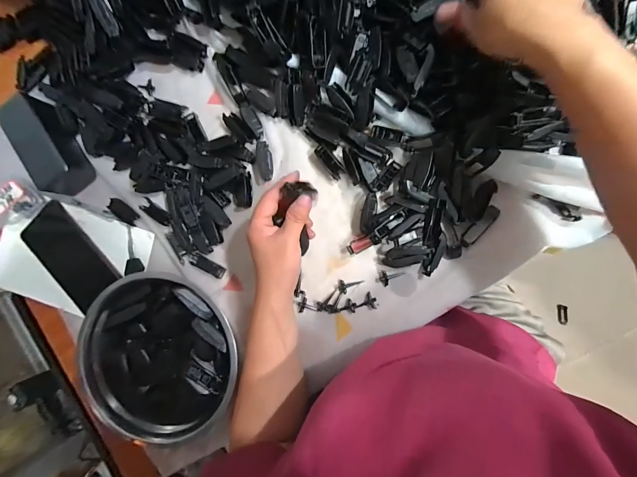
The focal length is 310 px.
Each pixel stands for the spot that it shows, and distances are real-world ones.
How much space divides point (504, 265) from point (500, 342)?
0.104 meters

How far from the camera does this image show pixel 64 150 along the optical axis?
415 millimetres

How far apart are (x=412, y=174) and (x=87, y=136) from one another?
0.431 meters

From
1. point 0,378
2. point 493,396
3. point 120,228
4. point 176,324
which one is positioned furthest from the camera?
point 0,378

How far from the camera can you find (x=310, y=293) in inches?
15.89

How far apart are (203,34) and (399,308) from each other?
1.447ft

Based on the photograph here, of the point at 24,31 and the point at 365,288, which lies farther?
the point at 24,31

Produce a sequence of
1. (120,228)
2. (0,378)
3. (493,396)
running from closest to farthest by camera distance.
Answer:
(493,396) → (120,228) → (0,378)

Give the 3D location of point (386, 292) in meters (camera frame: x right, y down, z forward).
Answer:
(0.085, 0.067, 0.391)

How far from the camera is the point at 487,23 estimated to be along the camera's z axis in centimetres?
26.7

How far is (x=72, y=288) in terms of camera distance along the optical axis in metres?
0.430

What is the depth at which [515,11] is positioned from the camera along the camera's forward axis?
9.72 inches

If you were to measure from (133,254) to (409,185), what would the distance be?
374 millimetres

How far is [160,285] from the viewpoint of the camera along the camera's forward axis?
380 millimetres

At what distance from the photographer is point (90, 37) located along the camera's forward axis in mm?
406

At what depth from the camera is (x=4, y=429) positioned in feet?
2.779

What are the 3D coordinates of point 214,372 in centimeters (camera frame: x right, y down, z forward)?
(-13.1, 16.9, 39.4)

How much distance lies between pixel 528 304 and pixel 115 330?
101.7 centimetres

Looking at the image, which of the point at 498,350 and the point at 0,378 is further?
the point at 0,378

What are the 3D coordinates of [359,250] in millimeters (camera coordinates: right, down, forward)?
(52, 15, 392)

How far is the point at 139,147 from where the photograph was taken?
419 mm

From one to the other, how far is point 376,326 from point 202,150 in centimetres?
32.1
